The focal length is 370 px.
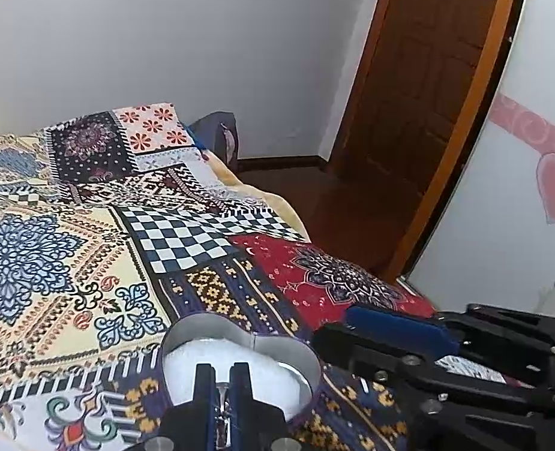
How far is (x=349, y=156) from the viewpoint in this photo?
2.149 m

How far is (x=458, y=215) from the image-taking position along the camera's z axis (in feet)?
3.706

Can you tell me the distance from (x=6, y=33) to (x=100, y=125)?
0.745m

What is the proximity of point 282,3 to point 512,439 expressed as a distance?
184.5 cm

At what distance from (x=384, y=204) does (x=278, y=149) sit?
665mm

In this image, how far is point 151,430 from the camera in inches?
7.18

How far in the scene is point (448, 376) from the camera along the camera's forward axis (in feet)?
0.360

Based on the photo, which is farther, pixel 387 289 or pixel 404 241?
pixel 404 241

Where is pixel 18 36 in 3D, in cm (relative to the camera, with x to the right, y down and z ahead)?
(-82.3, -69.1, 90.3)

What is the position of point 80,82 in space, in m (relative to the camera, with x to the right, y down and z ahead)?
(-0.699, -0.563, 1.161)

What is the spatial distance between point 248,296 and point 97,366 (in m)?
0.132

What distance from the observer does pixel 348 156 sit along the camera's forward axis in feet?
7.081

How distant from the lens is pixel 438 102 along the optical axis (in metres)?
1.632

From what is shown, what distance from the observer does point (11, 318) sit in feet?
0.681

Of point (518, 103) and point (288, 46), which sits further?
point (288, 46)

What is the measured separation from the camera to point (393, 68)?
5.927 feet

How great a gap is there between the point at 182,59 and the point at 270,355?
4.779 feet

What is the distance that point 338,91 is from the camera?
212.1 cm

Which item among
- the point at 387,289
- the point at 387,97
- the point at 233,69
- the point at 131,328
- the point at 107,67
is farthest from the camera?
the point at 387,97

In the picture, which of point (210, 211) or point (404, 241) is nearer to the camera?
point (210, 211)

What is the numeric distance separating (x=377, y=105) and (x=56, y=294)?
1984mm

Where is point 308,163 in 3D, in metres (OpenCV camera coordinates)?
(0.200, -0.393, 2.305)

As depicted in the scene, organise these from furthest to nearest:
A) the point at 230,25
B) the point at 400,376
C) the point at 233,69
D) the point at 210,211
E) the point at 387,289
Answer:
the point at 233,69 > the point at 230,25 > the point at 210,211 > the point at 387,289 > the point at 400,376
